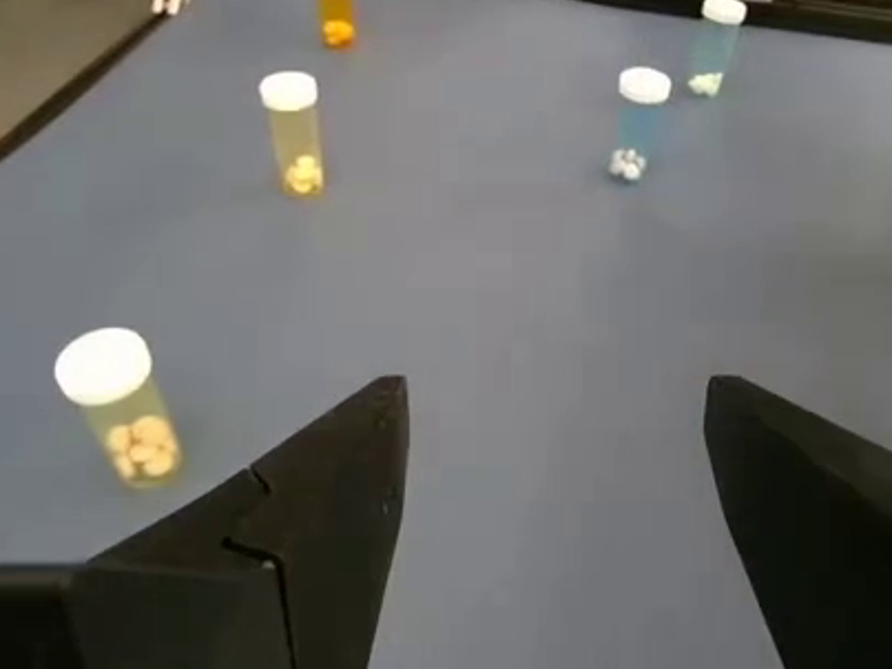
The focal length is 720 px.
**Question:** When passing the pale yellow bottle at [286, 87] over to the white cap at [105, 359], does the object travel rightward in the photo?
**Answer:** No

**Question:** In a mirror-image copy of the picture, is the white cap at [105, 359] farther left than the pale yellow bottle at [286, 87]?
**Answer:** No

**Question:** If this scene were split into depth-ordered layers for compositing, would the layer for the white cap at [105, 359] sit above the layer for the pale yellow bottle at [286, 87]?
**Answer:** Yes

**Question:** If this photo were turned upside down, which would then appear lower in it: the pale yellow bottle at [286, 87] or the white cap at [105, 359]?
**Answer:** The pale yellow bottle

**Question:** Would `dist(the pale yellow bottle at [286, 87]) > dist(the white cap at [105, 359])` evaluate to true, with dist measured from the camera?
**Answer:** Yes

